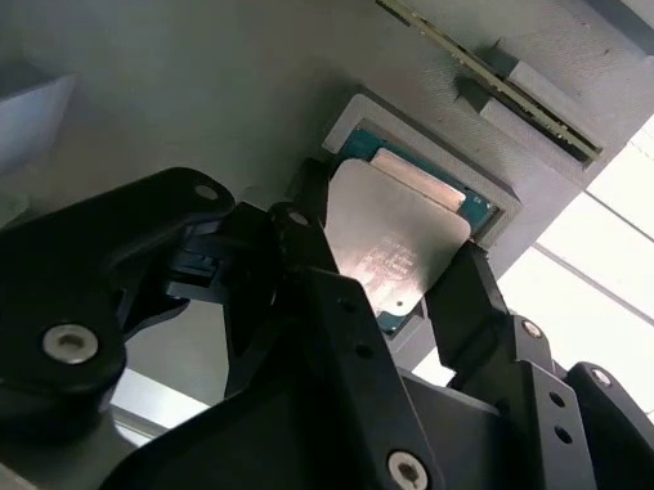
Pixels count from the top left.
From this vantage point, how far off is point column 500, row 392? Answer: 9.8cm
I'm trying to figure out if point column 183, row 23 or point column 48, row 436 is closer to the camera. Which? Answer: Point column 48, row 436
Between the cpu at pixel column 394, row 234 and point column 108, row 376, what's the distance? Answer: 9.3cm
